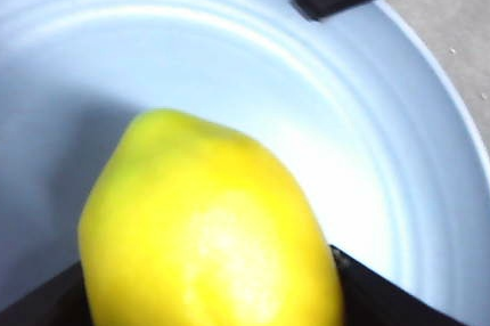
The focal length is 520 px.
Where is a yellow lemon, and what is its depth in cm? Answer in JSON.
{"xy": [214, 295], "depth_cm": 9.2}
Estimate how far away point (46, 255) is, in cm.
16.7
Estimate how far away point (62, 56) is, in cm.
16.9
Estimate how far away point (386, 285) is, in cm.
10.6
